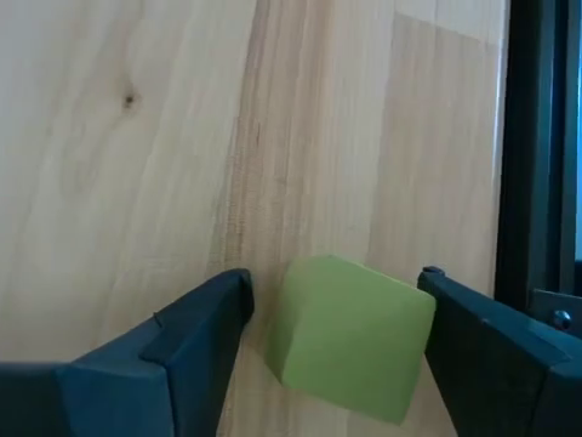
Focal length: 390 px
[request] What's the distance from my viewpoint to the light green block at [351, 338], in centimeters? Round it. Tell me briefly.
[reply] The light green block at [351, 338] appears at a camera distance of 8 cm.
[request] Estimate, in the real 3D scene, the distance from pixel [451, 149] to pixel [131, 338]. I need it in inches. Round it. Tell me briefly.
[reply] Going straight from pixel [451, 149] to pixel [131, 338] covers 4 in.
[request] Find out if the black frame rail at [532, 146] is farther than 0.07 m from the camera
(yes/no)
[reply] Yes
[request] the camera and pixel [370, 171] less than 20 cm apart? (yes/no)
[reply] Yes
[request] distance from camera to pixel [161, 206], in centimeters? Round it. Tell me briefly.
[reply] Pixel [161, 206] is at a depth of 10 cm.
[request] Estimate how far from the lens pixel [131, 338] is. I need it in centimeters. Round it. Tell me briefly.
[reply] In this image, the depth of pixel [131, 338] is roughly 7 cm.
